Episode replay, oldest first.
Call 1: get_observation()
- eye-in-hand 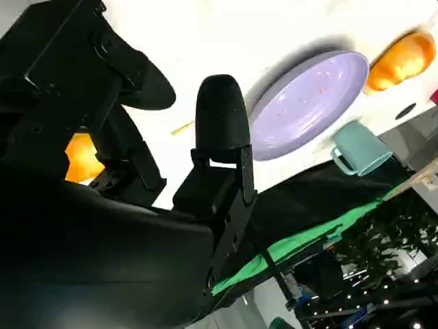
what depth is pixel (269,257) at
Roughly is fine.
0.9 m
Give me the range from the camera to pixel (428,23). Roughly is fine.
0.4 m
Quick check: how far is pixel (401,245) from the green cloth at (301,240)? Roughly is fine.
3.8 m
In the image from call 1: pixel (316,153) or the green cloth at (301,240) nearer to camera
pixel (316,153)
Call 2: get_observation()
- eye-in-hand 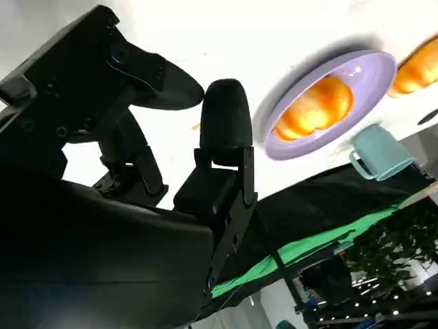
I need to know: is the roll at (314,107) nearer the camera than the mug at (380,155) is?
yes
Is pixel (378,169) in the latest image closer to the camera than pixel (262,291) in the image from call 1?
yes
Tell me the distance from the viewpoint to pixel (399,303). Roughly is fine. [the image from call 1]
4.9 m
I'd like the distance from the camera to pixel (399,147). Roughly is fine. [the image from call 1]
1.9 m
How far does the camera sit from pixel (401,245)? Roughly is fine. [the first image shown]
3.9 m
